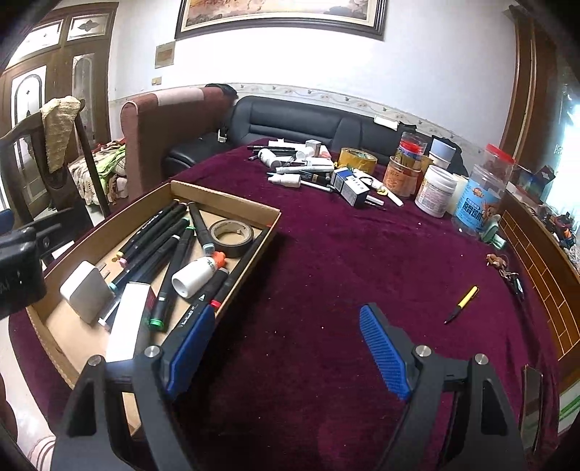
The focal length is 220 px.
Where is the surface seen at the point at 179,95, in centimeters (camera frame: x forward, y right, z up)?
(108.4, -70.8, 96.8)

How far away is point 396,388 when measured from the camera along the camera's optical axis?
61 millimetres

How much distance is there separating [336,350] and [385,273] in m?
0.141

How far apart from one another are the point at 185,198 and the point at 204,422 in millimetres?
317

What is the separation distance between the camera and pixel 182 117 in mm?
1194

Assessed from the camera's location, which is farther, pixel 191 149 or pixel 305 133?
pixel 305 133

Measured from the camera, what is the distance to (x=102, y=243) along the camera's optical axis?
222 mm

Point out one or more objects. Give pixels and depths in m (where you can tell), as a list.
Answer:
- yellow pen (461,304): 0.243 m
- tape roll (232,233): 0.301 m
- white charger (87,297)
- long white box (127,322): 0.144 m
- cardboard tray (224,198): 0.310 m
- orange cap (219,259): 0.239 m

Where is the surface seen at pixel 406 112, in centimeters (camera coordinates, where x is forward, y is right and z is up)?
(130.8, 90.2, 100.2)

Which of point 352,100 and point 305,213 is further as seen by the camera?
point 352,100

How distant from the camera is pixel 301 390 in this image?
6.28 inches

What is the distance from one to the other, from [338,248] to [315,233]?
0.140 feet

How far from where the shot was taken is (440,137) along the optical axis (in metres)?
1.301

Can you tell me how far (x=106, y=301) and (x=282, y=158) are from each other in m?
0.524

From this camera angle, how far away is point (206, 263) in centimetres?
21.8

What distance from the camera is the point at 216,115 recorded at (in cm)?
147.5

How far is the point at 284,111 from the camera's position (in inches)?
54.81

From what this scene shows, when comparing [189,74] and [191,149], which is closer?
[191,149]
